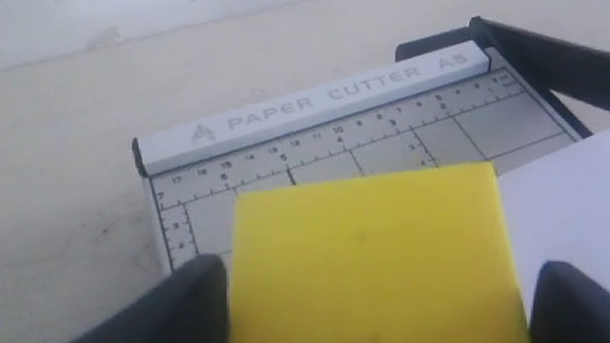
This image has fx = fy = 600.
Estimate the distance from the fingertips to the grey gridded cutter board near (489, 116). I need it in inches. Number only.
6.5

